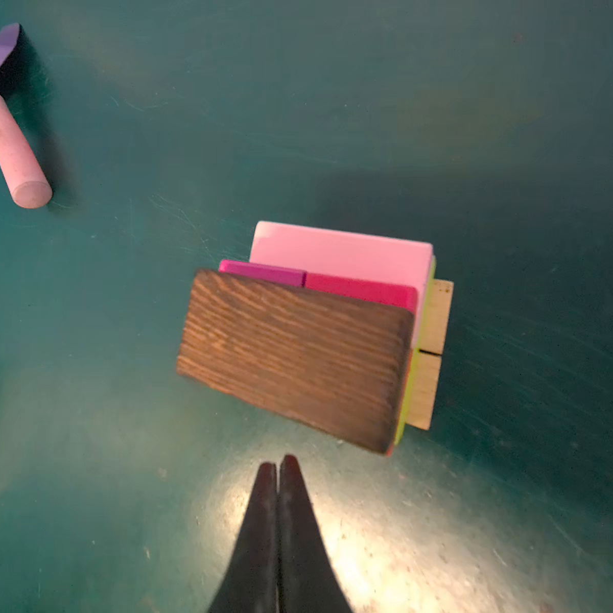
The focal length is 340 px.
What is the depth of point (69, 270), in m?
0.246
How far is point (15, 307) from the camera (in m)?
0.271
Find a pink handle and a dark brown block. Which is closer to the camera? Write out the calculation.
Pink handle: pixel (25, 180), depth ≈ 24.6 cm
Dark brown block: pixel (305, 352), depth ≈ 8.4 cm
Depths: 8.4 < 24.6
Closer to the camera: dark brown block
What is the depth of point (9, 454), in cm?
25.0
